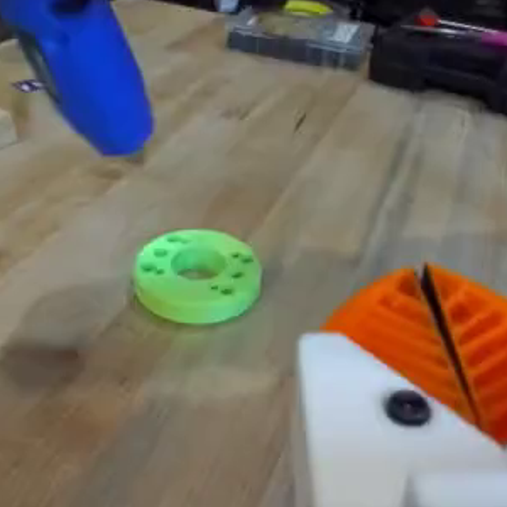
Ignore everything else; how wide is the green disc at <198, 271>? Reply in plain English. To fit around the green disc at <198, 271>, the fingers should spread 8.6 cm.
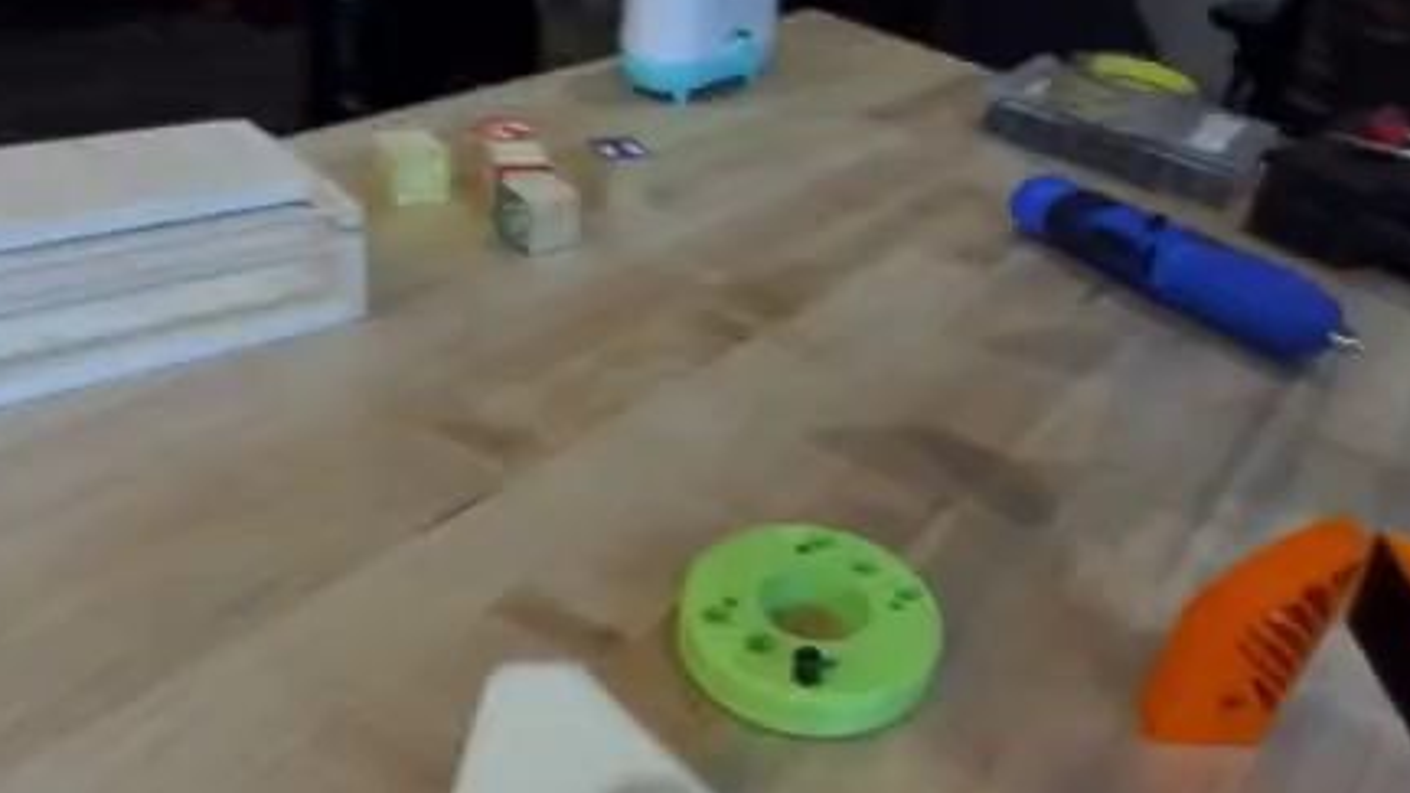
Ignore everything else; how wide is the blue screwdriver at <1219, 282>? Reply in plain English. To fit around the blue screwdriver at <1219, 282>, the fingers should spread 4.2 cm.
